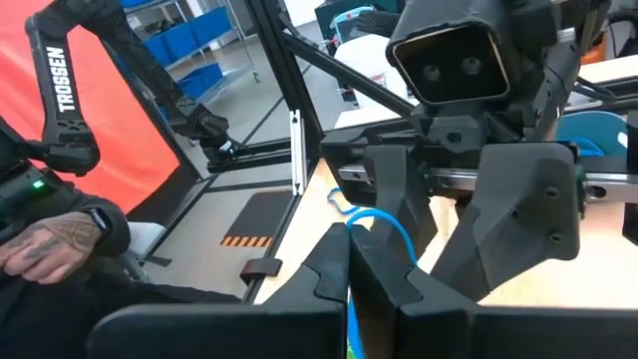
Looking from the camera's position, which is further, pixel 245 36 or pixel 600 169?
pixel 245 36

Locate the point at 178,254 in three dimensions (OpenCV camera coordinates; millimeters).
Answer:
(-837, 438, 1908)

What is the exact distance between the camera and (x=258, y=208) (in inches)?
79.17

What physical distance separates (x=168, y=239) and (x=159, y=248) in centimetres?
7.6

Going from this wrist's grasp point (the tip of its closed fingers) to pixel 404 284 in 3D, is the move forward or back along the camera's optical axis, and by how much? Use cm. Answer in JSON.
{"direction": "back", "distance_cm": 4.4}

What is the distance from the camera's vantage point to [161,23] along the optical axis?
3.102 meters

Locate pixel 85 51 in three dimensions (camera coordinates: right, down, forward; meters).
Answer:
(-1.305, -0.720, 1.775)

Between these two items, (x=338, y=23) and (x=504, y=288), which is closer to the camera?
(x=504, y=288)

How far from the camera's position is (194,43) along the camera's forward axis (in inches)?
126.26

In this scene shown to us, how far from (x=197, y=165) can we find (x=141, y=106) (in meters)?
0.765

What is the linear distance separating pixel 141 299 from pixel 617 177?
2.590ft

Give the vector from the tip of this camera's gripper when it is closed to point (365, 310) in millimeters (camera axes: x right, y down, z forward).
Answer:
(1, 15, -27)

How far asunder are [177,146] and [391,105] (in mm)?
2105

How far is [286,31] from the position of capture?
53.0 centimetres

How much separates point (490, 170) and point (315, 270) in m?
0.093

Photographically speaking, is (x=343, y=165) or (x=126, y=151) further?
(x=126, y=151)

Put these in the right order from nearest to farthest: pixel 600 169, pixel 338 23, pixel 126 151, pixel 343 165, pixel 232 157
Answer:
pixel 600 169, pixel 343 165, pixel 232 157, pixel 126 151, pixel 338 23

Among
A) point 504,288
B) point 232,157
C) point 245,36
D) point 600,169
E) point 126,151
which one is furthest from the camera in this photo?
point 245,36

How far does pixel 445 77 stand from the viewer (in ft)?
0.496

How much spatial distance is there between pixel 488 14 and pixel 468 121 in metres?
0.048

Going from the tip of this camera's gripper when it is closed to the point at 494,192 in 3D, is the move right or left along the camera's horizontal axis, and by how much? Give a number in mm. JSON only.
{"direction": "right", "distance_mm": 58}

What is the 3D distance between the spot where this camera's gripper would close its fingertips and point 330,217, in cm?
37.0

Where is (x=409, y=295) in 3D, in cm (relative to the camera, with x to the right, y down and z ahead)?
(1.7, 2.2, 6.1)

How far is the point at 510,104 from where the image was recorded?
0.151 m

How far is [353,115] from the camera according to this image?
733mm

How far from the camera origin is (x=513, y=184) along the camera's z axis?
0.121m

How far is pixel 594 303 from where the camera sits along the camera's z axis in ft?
0.896
